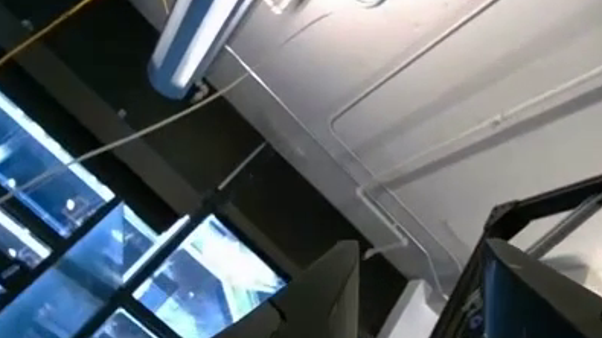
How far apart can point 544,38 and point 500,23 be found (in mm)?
202

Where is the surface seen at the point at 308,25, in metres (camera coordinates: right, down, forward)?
(0.050, -0.812, 2.809)

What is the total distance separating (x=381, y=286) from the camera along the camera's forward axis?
3.751 m

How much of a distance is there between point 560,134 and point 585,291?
2.483 metres

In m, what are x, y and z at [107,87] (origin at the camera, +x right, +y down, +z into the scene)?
(-1.275, -0.543, 3.483)

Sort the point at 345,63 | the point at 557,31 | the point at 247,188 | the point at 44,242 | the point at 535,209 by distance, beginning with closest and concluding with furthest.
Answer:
1. the point at 535,209
2. the point at 557,31
3. the point at 345,63
4. the point at 44,242
5. the point at 247,188

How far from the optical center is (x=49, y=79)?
11.011 feet

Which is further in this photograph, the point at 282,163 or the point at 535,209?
the point at 282,163

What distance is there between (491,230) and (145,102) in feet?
10.089

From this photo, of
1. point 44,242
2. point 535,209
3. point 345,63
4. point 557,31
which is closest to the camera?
point 535,209

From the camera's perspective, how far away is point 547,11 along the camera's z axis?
1.914 meters

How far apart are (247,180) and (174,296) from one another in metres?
0.917

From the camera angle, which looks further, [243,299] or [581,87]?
[243,299]

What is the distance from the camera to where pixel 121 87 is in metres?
3.517

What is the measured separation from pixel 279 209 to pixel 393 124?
117.1 cm

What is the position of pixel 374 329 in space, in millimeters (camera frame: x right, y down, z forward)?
(550, 1200, 3627)

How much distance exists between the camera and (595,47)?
6.172ft

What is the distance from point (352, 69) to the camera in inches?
111.09

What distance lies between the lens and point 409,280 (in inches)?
150.61

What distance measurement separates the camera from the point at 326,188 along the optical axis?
3725 millimetres

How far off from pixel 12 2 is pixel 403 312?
10.931ft

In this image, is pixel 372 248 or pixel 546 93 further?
pixel 372 248

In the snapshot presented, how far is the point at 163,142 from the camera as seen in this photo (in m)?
3.503
